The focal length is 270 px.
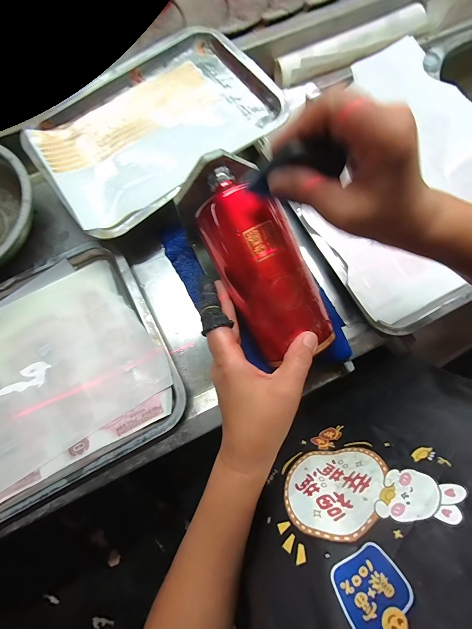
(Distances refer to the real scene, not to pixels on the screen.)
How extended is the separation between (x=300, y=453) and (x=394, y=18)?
2.171 ft

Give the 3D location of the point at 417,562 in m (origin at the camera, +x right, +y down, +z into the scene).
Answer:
(0.099, 0.135, 0.149)

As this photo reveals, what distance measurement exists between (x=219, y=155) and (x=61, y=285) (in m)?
0.257

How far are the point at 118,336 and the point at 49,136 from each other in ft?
0.895

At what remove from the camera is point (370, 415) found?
284 millimetres

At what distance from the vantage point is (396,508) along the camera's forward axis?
0.592ft

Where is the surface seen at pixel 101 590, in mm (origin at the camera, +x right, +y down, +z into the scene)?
(-304, 624, 618)

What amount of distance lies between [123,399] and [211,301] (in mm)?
179

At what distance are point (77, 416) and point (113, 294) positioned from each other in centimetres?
15.1

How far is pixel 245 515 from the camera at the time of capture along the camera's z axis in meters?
0.215

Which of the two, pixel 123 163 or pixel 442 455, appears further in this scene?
pixel 123 163

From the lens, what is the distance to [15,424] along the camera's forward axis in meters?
0.315

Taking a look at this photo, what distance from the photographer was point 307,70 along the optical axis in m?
0.425

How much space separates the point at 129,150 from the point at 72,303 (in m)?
0.213

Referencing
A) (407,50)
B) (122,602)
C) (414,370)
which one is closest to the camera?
(414,370)

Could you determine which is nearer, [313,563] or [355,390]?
[313,563]

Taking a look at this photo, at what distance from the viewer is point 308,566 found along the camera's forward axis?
0.176 meters

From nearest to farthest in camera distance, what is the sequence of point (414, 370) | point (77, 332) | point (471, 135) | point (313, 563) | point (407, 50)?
point (313, 563), point (414, 370), point (77, 332), point (471, 135), point (407, 50)

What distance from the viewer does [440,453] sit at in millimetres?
195

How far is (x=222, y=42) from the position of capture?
382 mm

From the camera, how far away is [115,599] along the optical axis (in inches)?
24.09

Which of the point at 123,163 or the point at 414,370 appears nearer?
the point at 414,370

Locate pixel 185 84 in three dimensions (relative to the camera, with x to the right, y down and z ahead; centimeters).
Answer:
(-7.0, -31.9, 38.0)
